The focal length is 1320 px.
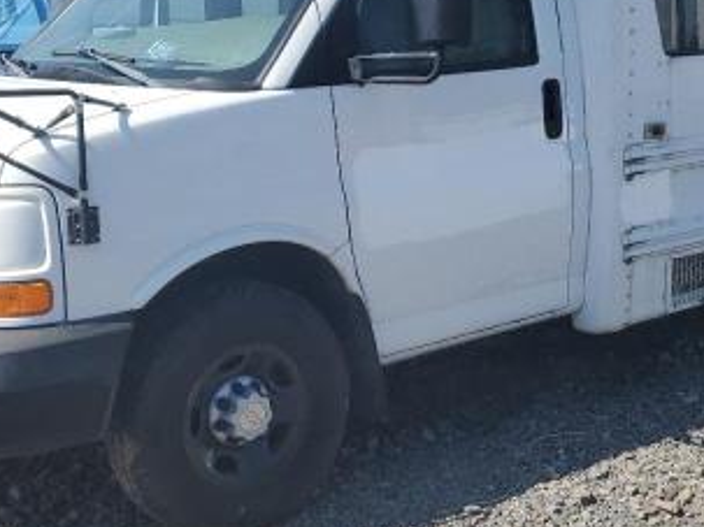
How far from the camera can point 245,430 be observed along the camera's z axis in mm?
4337

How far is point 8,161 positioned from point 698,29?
3.15 meters

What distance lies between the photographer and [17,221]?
3838mm

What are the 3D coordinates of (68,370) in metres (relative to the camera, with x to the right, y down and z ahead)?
(-0.82, 0.31, 3.86)

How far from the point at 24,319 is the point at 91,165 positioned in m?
0.49

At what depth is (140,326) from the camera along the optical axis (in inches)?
161

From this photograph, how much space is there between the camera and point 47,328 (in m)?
3.88

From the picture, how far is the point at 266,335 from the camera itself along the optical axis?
431 centimetres

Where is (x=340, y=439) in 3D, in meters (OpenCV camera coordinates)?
(-0.04, 0.60, 4.59)

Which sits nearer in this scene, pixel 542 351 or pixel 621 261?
pixel 621 261

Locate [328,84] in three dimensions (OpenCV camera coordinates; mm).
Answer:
(-78, -599, 4408)

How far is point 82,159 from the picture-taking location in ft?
12.6

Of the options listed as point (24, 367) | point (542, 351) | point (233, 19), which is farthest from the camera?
point (542, 351)

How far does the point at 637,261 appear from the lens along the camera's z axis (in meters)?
5.41

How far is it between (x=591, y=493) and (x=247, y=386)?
1.30 metres

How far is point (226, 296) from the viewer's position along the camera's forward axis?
4234 mm

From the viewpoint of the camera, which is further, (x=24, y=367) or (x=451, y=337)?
(x=451, y=337)

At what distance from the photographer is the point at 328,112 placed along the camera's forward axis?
4.40m

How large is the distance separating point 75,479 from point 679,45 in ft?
9.85

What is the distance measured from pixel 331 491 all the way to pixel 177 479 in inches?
29.6

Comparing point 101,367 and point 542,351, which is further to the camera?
point 542,351

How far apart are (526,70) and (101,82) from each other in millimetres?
1590

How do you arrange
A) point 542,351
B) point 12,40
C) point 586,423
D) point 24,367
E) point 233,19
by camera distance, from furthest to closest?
point 12,40, point 542,351, point 586,423, point 233,19, point 24,367
